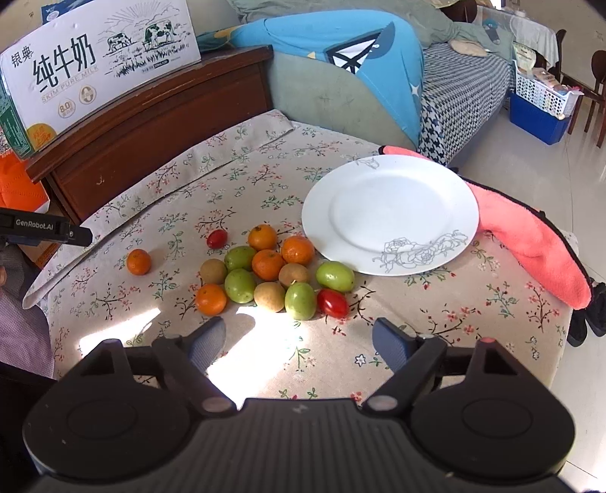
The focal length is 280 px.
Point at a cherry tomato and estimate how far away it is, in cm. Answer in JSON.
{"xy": [333, 303], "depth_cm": 23.7}
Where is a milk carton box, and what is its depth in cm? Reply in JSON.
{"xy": [154, 43], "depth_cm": 34.1}
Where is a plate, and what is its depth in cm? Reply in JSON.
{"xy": [379, 214], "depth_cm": 31.6}
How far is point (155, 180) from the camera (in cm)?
40.7
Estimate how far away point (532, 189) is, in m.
0.82
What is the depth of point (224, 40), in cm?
51.6
